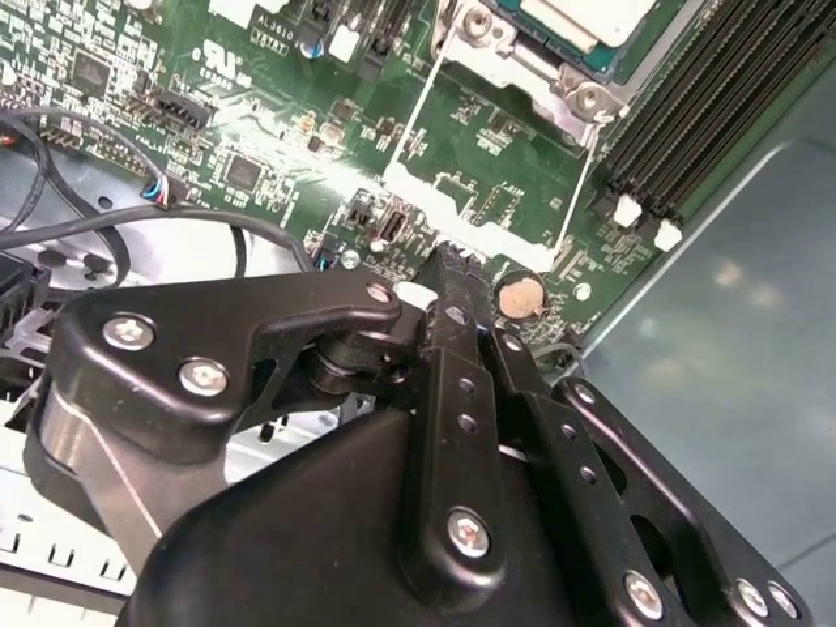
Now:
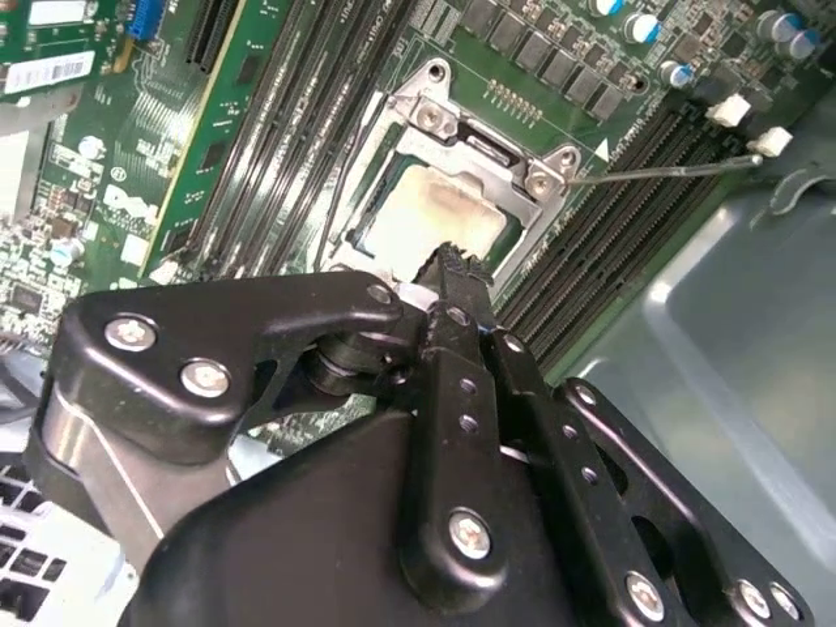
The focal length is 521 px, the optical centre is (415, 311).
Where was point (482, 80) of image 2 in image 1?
out of view
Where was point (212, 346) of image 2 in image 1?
on the gripper
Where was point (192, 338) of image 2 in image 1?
on the gripper
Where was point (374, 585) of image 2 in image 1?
on the gripper
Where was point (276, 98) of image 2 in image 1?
out of view
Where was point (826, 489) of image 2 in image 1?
out of view
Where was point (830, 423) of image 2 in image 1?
out of view
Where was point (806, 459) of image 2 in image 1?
out of view
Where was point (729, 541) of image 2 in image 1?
on the gripper
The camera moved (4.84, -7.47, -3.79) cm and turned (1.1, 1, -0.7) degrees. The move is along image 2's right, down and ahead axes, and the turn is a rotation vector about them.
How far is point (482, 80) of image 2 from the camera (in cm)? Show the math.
Same point in image 1: out of view, so can't triangulate
Depth ≈ 17.3 cm
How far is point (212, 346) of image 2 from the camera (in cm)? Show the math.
Same point in image 1: it moves with the camera, so can't triangulate
Depth ≈ 7.5 cm
